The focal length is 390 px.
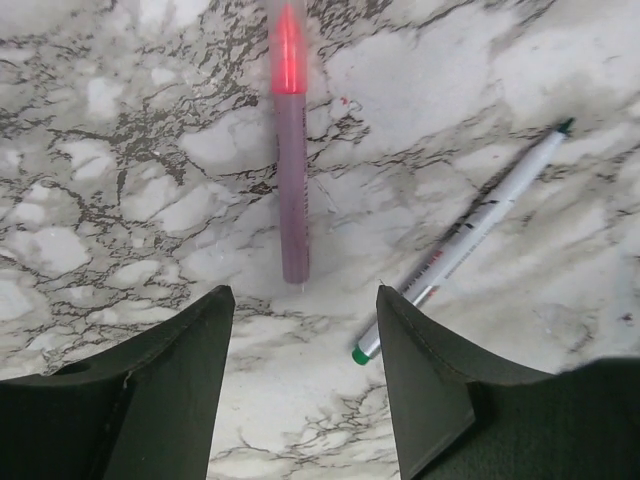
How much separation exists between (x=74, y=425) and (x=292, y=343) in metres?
0.14

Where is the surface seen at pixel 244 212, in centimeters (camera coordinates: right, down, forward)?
(-3.2, -1.3, 15.9)

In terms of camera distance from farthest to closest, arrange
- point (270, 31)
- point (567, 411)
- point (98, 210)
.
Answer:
point (98, 210), point (270, 31), point (567, 411)

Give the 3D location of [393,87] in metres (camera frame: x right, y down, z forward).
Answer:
(0.025, -0.056, 0.139)

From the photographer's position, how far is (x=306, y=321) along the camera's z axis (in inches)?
7.34

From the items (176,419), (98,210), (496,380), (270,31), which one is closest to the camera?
(496,380)

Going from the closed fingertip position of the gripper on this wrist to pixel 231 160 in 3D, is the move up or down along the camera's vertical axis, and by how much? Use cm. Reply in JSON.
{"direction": "up", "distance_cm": 5.1}

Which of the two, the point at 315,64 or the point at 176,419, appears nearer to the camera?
the point at 176,419

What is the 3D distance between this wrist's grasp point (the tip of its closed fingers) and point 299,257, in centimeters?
1.9

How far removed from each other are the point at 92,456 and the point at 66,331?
5.88 inches

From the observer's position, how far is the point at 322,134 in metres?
0.15

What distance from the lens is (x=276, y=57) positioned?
12.7 centimetres

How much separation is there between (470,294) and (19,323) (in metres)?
0.21

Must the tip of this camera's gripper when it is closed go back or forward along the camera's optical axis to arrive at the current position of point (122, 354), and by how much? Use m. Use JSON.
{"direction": "back", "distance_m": 0.066}

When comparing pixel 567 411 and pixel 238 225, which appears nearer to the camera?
pixel 567 411

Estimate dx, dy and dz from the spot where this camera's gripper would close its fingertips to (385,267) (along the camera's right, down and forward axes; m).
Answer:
(0.034, -0.009, 0.025)

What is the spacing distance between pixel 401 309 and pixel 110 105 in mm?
122

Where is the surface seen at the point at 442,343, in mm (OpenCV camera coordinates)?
(27, 23, 89)

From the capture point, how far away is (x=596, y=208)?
16.4 cm

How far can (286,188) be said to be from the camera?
147 millimetres

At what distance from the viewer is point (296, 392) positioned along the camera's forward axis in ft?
0.68

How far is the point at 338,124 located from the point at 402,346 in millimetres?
84

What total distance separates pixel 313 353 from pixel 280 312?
3.0 cm

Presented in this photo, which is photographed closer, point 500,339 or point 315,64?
point 315,64

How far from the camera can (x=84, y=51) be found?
13.0 centimetres

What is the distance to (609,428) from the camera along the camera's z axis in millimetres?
34

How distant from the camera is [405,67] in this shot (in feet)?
0.45
